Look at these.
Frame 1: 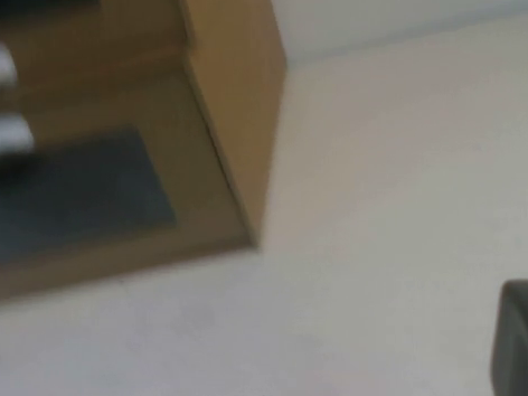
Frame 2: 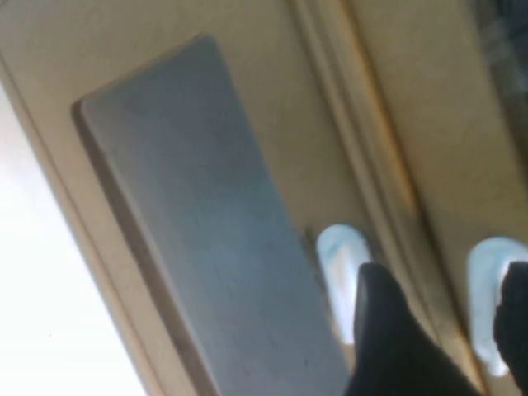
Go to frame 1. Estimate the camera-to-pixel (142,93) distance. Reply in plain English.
Approximately 402 millimeters.
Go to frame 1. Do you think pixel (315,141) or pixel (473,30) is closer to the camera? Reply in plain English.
pixel (315,141)
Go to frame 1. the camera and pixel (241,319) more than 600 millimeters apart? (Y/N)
N
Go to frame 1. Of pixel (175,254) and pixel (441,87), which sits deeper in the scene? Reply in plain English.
It's pixel (441,87).
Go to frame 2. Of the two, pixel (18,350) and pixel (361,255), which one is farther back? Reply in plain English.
It's pixel (18,350).
